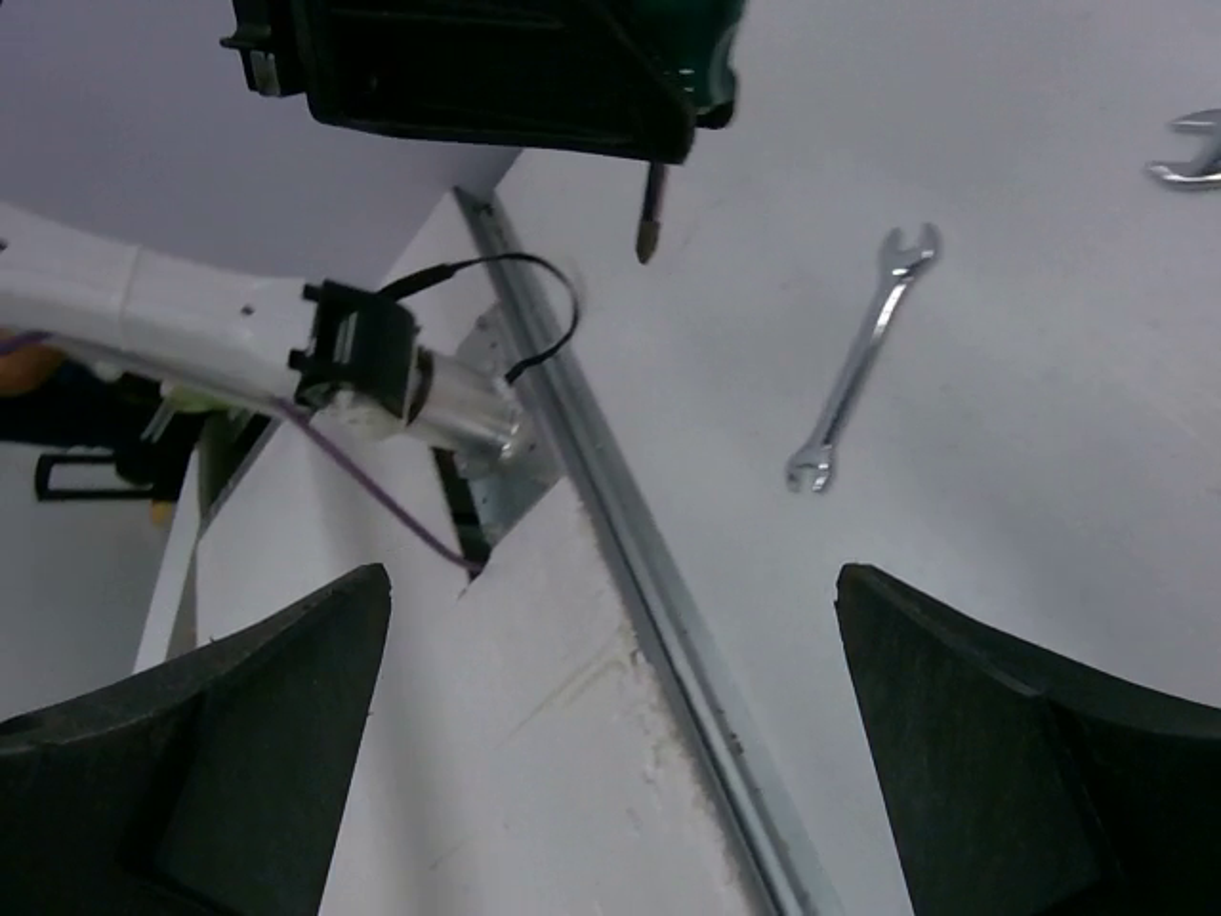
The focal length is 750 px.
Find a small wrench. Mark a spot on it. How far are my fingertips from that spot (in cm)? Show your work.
Where the fingertips would meet: at (609, 581), depth ≈ 14.9 cm
Small wrench: at (901, 262), depth ≈ 38.2 cm
Forward = object depth - fingertip depth = 38.2 - 14.9 = 23.3 cm
Right of the fingertips ≈ 14.6 cm
Down from the fingertips ≈ -12.6 cm
Straight-line distance = √(forward² + right² + down²) = √(23.3² + 14.6² + (-12.6)²) = 30.2 cm
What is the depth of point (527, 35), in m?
0.154
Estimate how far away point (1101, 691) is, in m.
0.080
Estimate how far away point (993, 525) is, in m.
0.320
